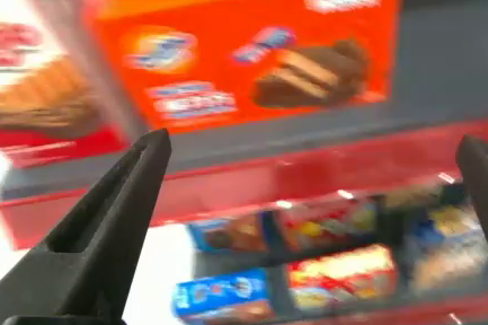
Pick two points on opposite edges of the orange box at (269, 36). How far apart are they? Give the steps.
Physical span: about 17.6 cm
Edges: (110, 61), (397, 16)
Span in the image = sqrt((397 - 110)^2 + (61 - 16)^2) = 291 px
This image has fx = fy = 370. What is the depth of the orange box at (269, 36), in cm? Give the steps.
Distance from the camera = focal length * physical span / span in the image = 370 * 17.6 / 291 = 22.4 cm
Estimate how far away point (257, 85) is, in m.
0.250
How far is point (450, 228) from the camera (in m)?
0.470
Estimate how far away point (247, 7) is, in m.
0.207
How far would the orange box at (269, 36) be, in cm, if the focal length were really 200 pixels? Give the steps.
Distance from the camera = focal length * physical span / span in the image = 200 * 17.6 / 291 = 12.1 cm
